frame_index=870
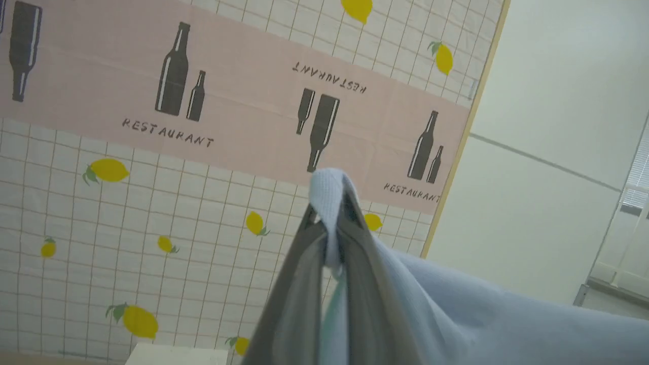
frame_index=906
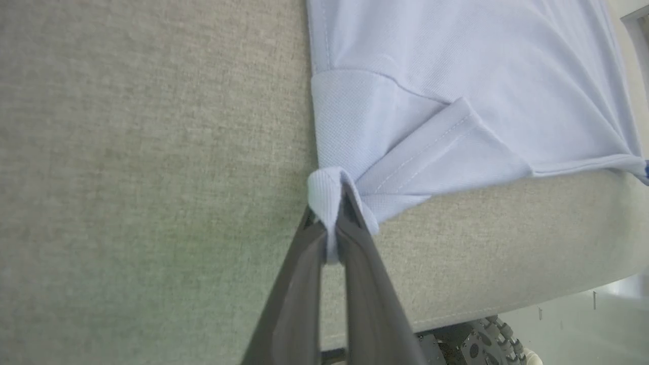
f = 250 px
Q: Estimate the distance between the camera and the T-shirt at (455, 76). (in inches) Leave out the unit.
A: 6.1
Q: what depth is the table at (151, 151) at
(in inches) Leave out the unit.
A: 3.7
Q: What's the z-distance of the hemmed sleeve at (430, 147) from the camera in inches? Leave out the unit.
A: 5.6
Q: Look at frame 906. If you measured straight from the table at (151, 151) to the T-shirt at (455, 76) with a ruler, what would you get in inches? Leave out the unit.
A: 6.8
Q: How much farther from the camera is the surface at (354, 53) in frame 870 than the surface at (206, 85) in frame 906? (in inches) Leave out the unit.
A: 17.9
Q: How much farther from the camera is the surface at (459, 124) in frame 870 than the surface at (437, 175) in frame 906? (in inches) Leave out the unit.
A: 19.9
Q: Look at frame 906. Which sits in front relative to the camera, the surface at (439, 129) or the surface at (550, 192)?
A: surface at (439, 129)
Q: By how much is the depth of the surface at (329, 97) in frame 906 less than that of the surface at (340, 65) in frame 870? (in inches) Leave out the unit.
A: 17.1
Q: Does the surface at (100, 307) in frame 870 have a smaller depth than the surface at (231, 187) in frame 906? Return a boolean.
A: False
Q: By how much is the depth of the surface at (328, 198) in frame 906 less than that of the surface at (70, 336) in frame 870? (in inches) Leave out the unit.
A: 17.7
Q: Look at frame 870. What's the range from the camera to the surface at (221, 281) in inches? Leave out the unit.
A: 23.2
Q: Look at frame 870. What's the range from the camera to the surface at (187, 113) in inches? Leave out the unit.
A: 19.9
